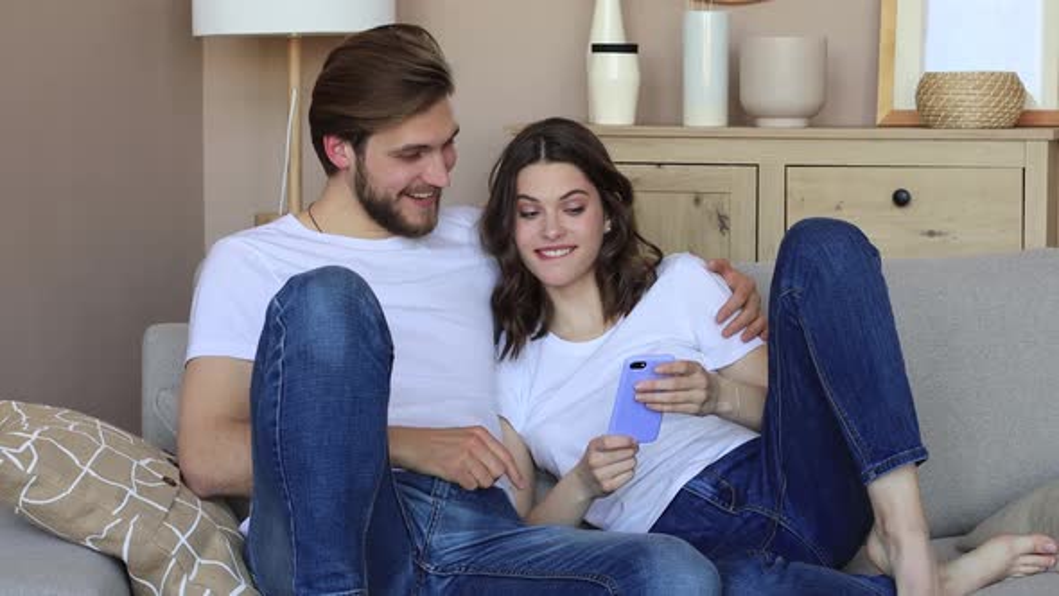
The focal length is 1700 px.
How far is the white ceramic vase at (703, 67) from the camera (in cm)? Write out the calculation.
Opposite edges: (706, 8), (705, 127)
Physical size ≈ 26.2 cm
Size in pixels = √((706 − 705)² + (127 − 8)²) = 119 px
Distance = focal length × physical size / size in pixels = 1700 × 26.2 / 119 = 374.3 cm
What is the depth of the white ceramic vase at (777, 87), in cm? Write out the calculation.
Opposite edges: (782, 35), (782, 127)
Physical size ≈ 20.3 cm
Size in pixels = 127 − 35 = 92 px
Distance = focal length × physical size / size in pixels = 1700 × 20.3 / 92 = 375.1 cm
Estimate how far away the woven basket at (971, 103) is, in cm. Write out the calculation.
Opposite edges: (915, 99), (1027, 99)
Physical size ≈ 23.7 cm
Size in pixels = 1027 − 915 = 112 px
Distance = focal length × physical size / size in pixels = 1700 × 23.7 / 112 = 359.7 cm
